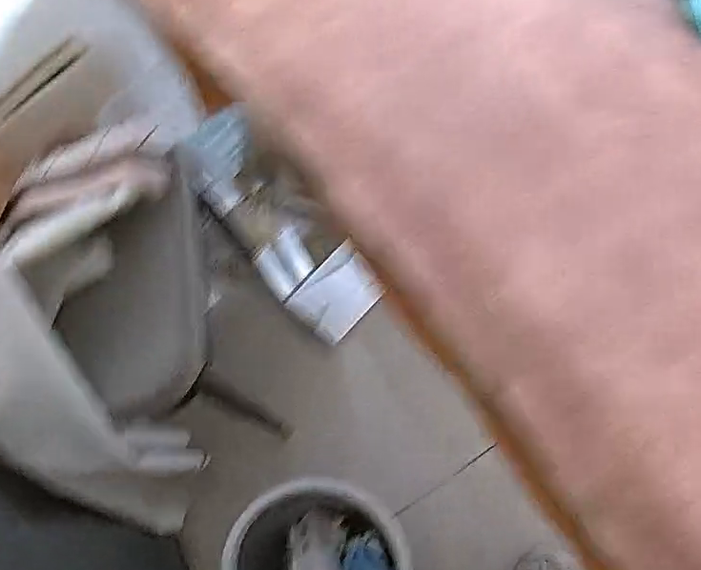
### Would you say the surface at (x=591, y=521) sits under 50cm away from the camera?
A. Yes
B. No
A.

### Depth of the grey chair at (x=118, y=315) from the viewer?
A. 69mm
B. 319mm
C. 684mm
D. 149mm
C.

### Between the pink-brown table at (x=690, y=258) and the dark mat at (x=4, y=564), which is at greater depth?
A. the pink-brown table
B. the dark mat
B.

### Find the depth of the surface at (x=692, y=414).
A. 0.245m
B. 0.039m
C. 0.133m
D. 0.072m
A.

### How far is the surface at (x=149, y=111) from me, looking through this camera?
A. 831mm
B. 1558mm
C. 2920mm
A.

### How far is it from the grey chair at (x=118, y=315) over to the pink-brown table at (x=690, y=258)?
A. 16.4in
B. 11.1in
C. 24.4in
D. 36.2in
C.

